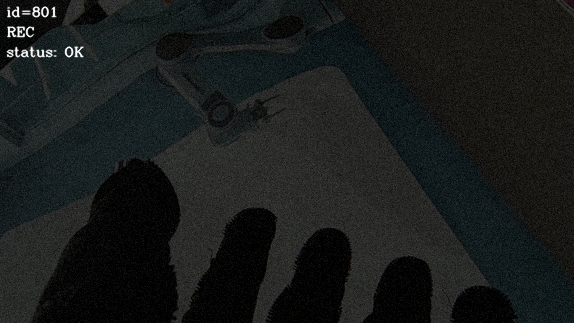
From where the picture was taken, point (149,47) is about 95.4 cm away.
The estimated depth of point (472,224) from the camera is 57.6 cm.
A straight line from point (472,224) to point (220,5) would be 77.2 cm long.
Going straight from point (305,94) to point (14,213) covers 80.2 cm.
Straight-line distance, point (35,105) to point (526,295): 118.4 cm.
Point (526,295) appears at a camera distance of 51.3 cm.
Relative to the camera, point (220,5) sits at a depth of 96.9 cm.
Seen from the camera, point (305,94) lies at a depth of 80.2 cm.
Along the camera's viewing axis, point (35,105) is 100.6 cm out.
